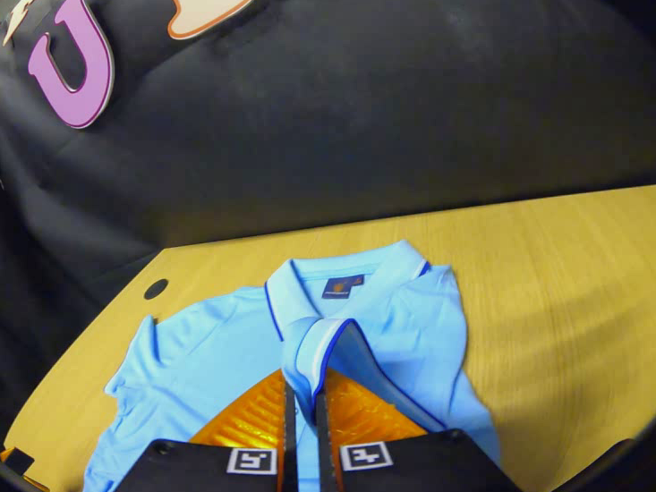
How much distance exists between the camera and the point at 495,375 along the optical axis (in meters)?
0.16

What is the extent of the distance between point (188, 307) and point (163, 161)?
9.63 inches

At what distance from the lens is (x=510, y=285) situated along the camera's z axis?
217 millimetres

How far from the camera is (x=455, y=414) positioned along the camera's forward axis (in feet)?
0.46

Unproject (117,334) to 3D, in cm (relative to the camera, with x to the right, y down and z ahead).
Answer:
(-32.8, 16.3, 34.3)

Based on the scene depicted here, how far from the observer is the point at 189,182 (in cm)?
37.9

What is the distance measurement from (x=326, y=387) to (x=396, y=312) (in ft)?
0.46

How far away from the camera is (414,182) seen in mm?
323

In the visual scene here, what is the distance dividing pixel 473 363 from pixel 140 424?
318 millimetres

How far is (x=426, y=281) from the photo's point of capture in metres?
0.26

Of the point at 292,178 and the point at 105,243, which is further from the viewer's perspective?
the point at 105,243

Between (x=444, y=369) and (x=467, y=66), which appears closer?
(x=444, y=369)

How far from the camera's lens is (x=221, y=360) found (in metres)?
0.26

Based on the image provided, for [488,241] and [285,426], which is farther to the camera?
[488,241]

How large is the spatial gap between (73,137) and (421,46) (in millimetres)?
547

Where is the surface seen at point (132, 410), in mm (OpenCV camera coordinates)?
(-207, 209, 209)

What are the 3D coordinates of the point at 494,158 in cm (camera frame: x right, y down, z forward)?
(19.2, -11.0, 27.2)

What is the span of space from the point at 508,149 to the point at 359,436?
0.33 meters

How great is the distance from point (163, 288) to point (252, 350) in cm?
26.8

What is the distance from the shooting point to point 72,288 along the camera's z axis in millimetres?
554

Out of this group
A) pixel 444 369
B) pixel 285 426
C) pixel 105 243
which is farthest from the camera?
pixel 105 243

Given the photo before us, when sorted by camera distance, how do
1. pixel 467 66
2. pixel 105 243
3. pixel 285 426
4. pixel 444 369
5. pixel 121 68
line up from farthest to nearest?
pixel 105 243, pixel 121 68, pixel 467 66, pixel 444 369, pixel 285 426

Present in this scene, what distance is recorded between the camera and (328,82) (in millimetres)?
254
